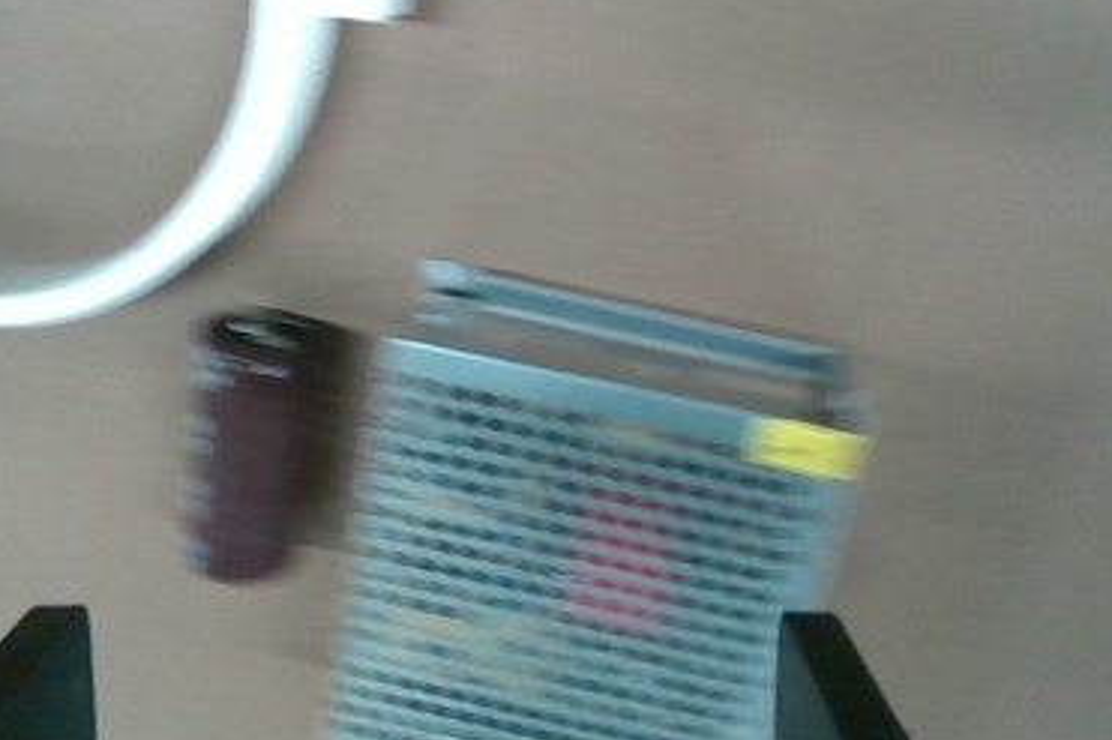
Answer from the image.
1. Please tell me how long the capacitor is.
6.6 cm
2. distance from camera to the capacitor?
26.8 cm
